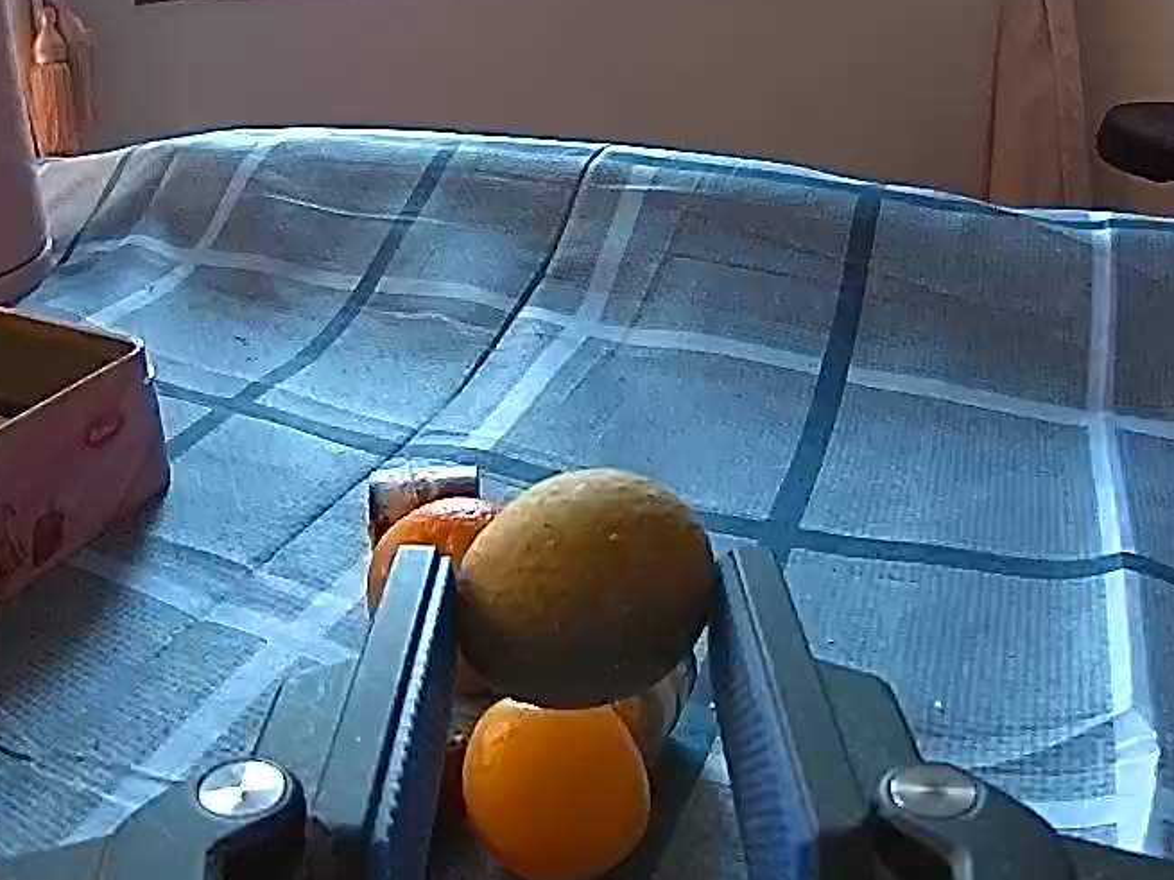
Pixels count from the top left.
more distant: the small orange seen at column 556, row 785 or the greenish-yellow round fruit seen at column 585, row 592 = the small orange
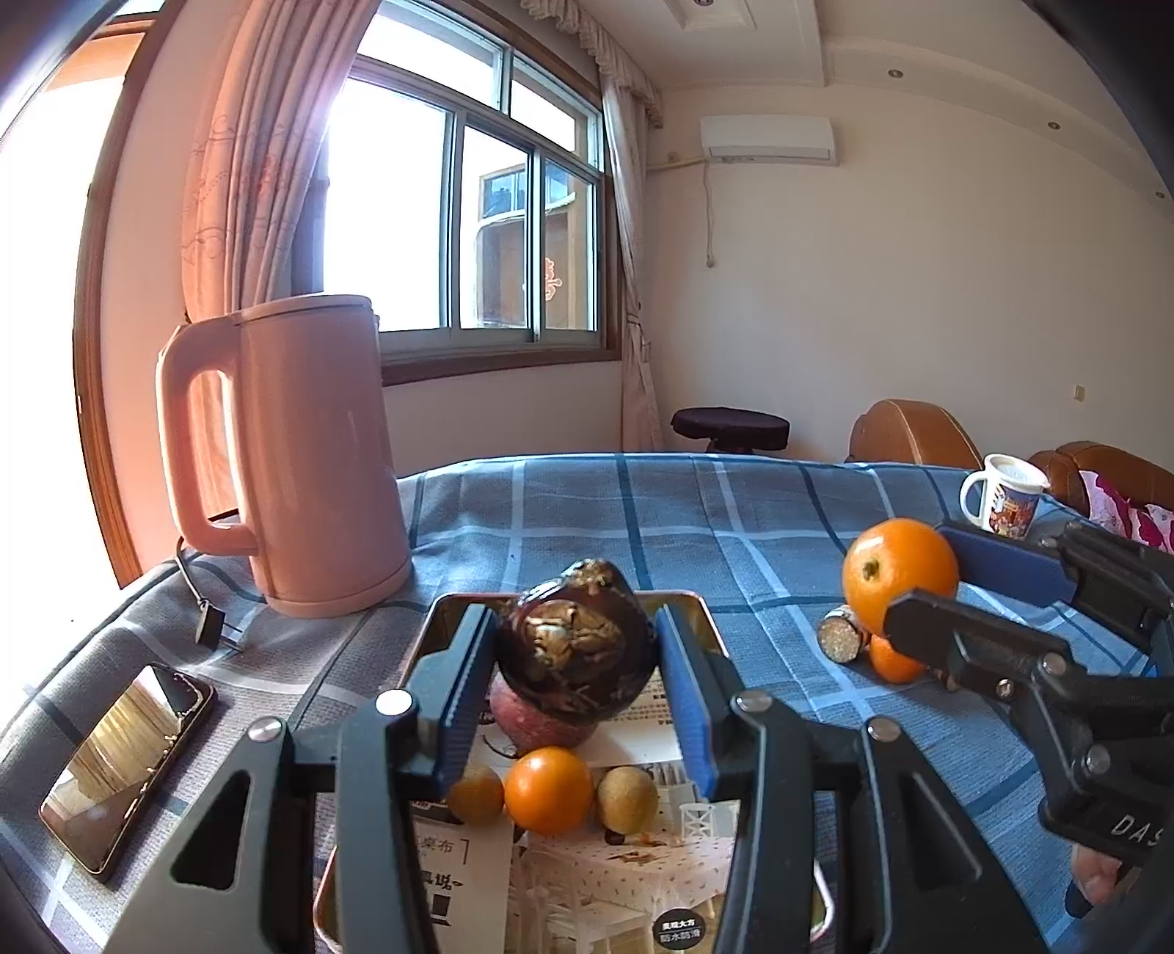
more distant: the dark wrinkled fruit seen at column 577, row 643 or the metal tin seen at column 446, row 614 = the metal tin
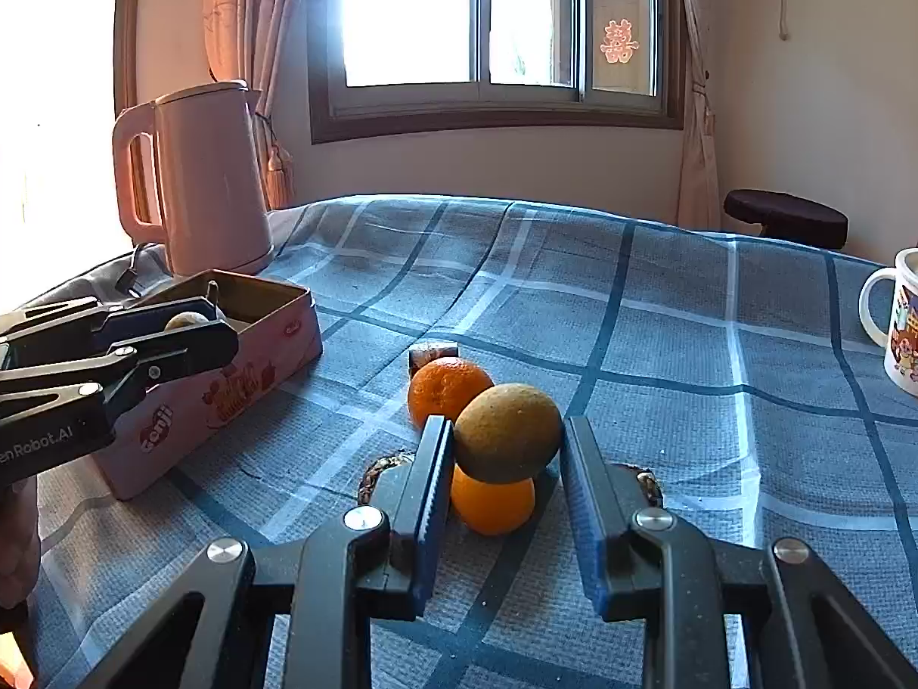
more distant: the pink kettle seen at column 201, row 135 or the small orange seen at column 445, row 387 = the pink kettle
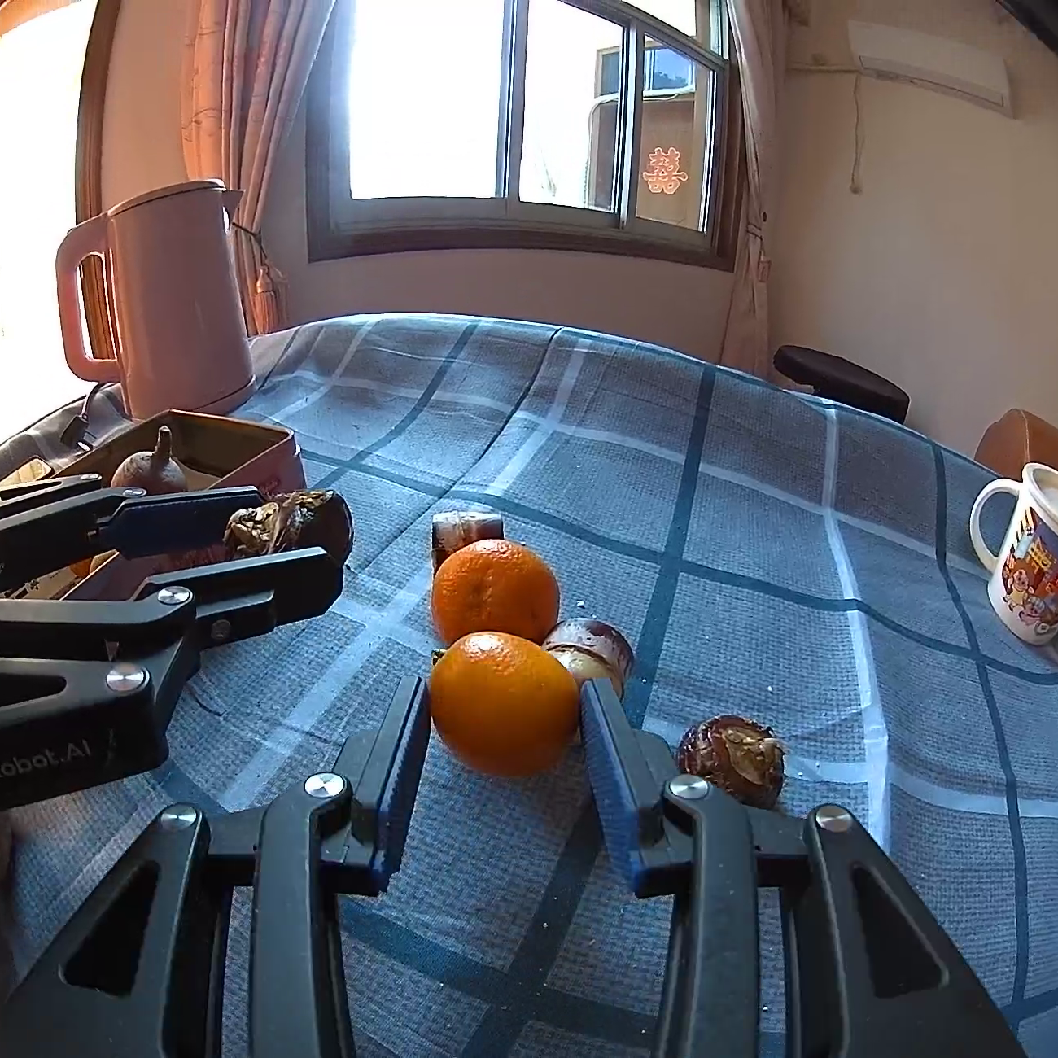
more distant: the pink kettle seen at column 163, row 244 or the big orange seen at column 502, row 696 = the pink kettle
